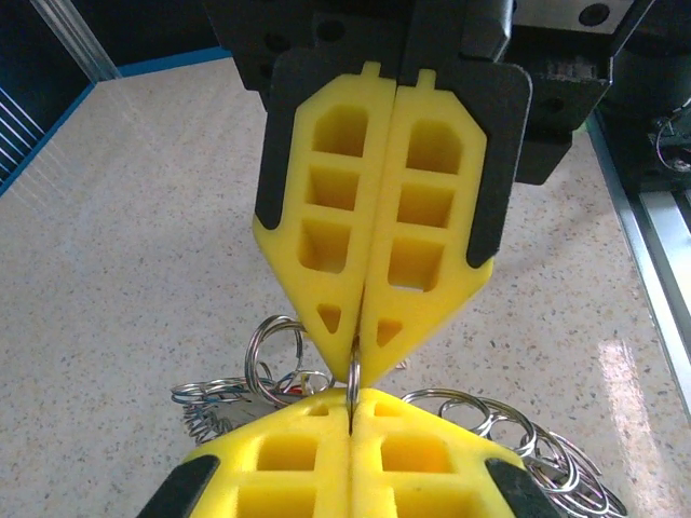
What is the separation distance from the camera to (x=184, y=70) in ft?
2.148

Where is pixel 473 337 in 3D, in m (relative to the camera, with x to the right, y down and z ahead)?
(0.086, 0.053, 0.283)

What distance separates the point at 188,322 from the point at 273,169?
296 millimetres

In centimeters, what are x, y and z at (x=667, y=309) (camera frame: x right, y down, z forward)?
(20.4, 3.2, 26.3)

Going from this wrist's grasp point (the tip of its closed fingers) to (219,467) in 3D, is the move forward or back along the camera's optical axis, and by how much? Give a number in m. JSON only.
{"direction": "back", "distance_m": 0.032}

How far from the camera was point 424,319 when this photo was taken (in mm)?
84

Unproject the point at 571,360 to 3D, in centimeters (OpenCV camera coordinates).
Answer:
(14.0, 6.4, 25.9)

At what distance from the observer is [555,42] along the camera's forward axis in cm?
10.4

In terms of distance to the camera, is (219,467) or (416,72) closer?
(219,467)

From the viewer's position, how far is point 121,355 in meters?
0.344

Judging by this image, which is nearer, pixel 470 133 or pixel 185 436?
pixel 470 133

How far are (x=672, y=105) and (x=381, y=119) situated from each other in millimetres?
368

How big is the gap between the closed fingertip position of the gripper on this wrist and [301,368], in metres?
0.212

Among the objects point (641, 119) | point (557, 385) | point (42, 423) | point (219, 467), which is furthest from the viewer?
point (641, 119)

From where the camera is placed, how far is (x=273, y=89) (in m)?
0.086

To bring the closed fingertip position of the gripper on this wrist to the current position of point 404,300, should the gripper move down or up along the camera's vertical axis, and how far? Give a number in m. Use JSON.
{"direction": "up", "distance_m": 0.026}

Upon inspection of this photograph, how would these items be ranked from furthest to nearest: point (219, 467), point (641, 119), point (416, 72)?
point (641, 119) → point (416, 72) → point (219, 467)

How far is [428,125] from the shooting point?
0.084 metres

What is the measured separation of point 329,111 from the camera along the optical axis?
0.085m

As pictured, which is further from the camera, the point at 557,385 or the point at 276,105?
the point at 557,385

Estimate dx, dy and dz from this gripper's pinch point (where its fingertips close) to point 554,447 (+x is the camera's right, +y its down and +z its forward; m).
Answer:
(0.107, 0.064, 0.123)

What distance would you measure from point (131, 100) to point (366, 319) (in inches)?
27.20

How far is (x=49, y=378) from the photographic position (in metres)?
0.348

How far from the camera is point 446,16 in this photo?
8.1 centimetres

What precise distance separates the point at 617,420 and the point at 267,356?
225 millimetres

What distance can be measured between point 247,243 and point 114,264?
0.467ft

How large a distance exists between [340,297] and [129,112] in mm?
654
